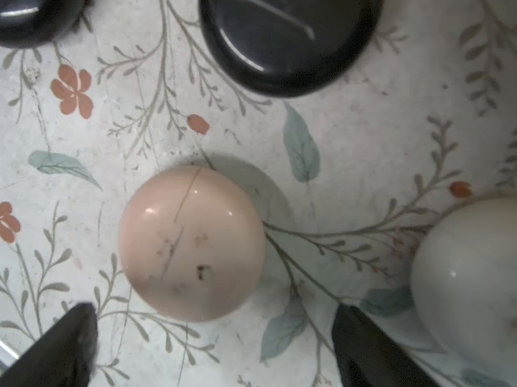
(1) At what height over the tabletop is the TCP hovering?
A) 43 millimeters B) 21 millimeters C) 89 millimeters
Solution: B)
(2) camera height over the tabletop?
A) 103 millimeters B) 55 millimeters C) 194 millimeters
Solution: A)
